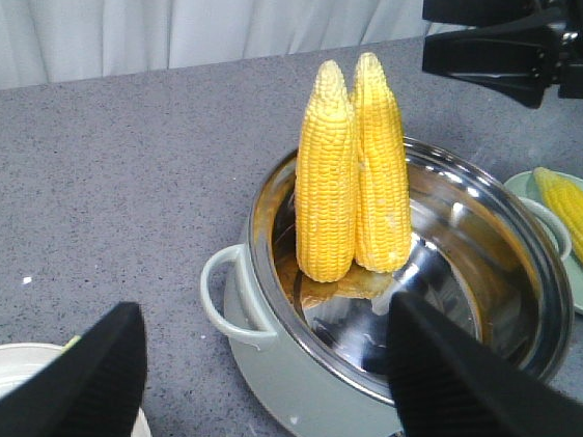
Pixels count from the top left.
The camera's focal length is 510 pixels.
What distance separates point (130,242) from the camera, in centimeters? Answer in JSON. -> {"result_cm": 47.3}
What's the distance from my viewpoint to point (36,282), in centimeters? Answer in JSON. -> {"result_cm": 42.9}
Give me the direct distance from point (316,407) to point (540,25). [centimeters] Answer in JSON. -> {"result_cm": 26.0}
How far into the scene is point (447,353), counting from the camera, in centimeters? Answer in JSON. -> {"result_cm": 9.0}
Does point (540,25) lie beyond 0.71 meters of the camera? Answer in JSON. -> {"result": false}
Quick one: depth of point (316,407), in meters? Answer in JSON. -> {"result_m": 0.331}
